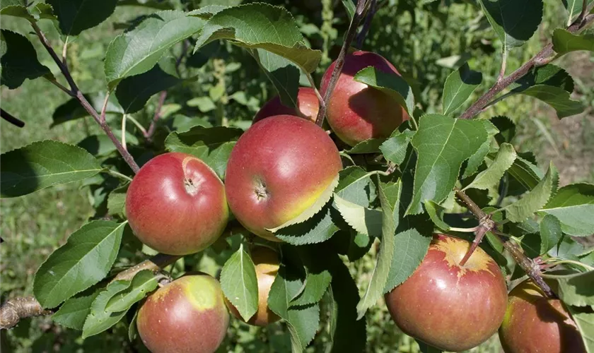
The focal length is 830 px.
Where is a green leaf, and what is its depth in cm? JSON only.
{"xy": [385, 246], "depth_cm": 46.9}
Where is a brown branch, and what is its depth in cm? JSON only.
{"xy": [85, 101], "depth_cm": 58.5}
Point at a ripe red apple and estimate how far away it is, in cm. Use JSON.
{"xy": [278, 171], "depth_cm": 49.5}
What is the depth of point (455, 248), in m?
0.52
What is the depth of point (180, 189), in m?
0.53
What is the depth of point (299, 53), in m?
0.50
